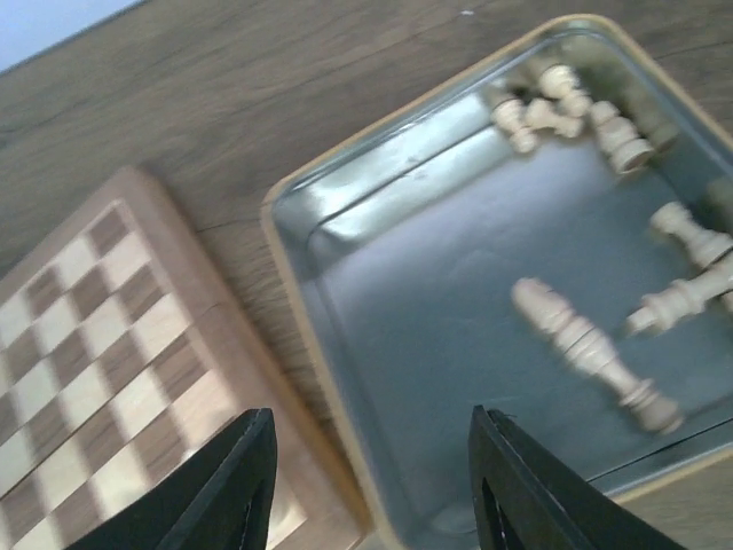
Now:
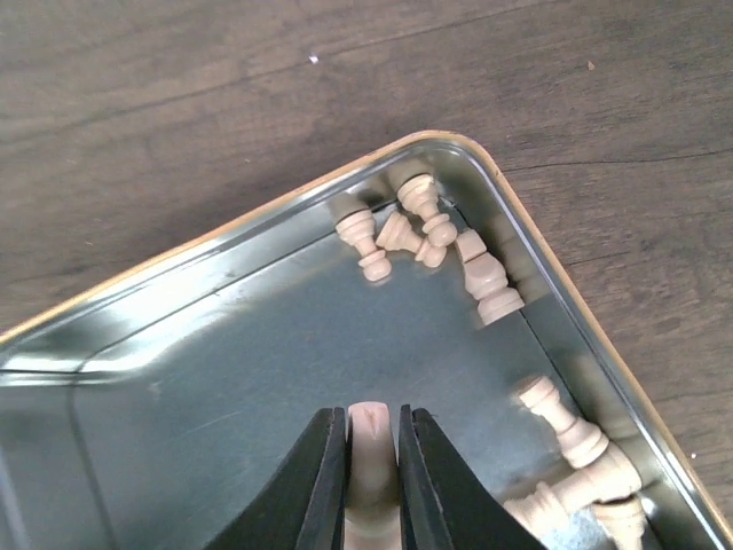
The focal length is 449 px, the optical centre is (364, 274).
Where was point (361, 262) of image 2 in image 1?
[512, 138]
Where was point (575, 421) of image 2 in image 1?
[702, 230]
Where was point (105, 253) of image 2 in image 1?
hidden
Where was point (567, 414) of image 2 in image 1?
[695, 226]
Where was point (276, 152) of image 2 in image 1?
[442, 81]
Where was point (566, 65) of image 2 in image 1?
out of view
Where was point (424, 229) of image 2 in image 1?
[562, 104]
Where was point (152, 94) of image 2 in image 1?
[350, 57]
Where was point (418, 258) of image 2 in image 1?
[559, 131]
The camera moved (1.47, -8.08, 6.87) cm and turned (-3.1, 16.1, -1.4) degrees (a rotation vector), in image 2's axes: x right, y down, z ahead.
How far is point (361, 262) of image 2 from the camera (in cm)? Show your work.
Match in image 1: (512, 138)
Lens distortion: small
With the camera's turn undone = (512, 138) rotated by (3.1, -16.1, 1.4) degrees = (386, 121)
Disparity in y = 121 − 262 = -141 px
Pixels from centre = 121 − 274 = -153 px
Depth = (focal length × move down − pixels from centre × move ahead) / disparity = (449 × (-8.08) − (-153) × 6.87) / (-141) = (-3627.92 − (-1051.11)) / (-141) = -2576.81 / (-141) = 18.3 cm
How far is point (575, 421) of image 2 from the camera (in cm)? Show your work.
Match in image 1: (702, 230)
Lens distortion: small
With the camera's turn undone = (702, 230) rotated by (3.1, -16.1, 1.4) degrees = (538, 219)
Disparity in y = 219 − 421 = -202 px
Pixels from centre = 219 − 274 = -55 px
Depth = (focal length × move down − pixels from centre × move ahead) / disparity = (449 × (-8.08) − (-55) × 6.87) / (-202) = (-3627.92 − (-377.85)) / (-202) = -3250.07 / (-202) = 16.1 cm
